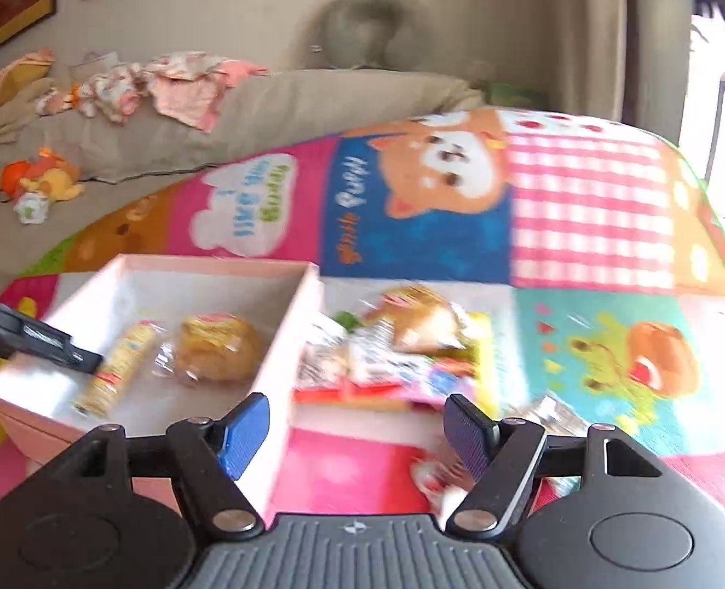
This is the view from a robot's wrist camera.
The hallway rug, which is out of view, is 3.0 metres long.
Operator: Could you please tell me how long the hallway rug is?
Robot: The hallway rug is 3.0 metres long.
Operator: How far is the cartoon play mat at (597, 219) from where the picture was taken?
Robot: The range from the camera to the cartoon play mat at (597, 219) is 38.0 cm.
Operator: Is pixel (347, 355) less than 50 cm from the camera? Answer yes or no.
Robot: Yes.
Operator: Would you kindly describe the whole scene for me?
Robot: A black gripper with blue pads on its fingers is in the foreground, facing a colourful mat printed with cartoon animals. On the left is an open white and pink box holding two packaged items, and more packaged items lie on the mat beside it. Behind the mat is a beige sofa with some clothes and soft toys on it.
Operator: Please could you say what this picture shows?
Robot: It shows a black and blue gripper in front of a colourful cartoon mat, with an open box and several packaged items on it.
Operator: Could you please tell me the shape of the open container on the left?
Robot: Rectangular, like a box.
